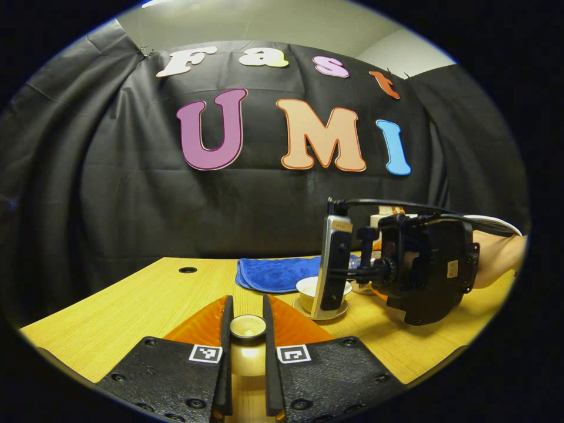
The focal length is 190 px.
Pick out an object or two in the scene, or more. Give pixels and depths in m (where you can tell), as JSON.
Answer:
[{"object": "teacup lid", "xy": [248, 326]}, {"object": "white teacup", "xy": [307, 289], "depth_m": 0.243}, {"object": "folded blue cloth", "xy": [273, 273], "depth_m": 0.378}, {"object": "wooden table", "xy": [133, 305], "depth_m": 0.191}]

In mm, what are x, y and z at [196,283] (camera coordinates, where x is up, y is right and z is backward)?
(-178, -179, -347)

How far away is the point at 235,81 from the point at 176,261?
2.580ft

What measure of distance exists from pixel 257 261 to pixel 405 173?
2.509 feet

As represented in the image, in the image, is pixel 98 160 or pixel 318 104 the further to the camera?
pixel 318 104

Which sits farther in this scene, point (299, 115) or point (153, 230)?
point (299, 115)

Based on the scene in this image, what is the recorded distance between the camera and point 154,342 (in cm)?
5.4

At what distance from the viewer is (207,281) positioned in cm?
36.9

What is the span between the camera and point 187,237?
55.5 cm

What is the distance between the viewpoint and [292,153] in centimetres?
59.2

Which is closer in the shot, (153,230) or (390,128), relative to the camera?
(153,230)

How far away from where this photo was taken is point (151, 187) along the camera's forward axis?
0.510 metres

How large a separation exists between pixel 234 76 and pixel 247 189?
54.8 centimetres

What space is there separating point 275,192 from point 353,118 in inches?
19.59

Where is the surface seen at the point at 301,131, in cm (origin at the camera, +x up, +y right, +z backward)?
(31.3, 7.8, -59.8)

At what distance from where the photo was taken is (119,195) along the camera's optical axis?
1.438 feet

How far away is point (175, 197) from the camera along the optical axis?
21.08 inches

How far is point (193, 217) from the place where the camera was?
55.4 cm
